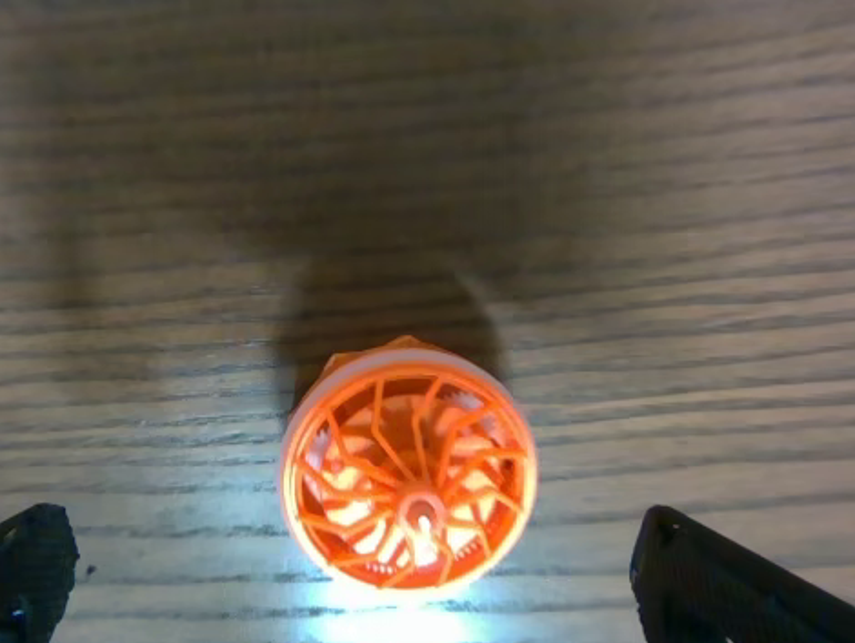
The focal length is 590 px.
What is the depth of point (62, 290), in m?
0.13
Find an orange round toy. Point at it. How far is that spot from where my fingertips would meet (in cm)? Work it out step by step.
Where the fingertips would meet: at (337, 539), depth ≈ 9.5 cm
Orange round toy: at (408, 456), depth ≈ 11.5 cm
Ahead = object depth - fingertip depth = 11.5 - 9.5 = 2.0 cm
Right of the fingertips ≈ 1.4 cm
Down from the fingertips ≈ -0.9 cm
Total distance = √(ahead² + right² + down²) = √(2.0² + 1.4² + (-0.9)²) = 2.6 cm
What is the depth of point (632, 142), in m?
0.13
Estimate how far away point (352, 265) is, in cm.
13.2
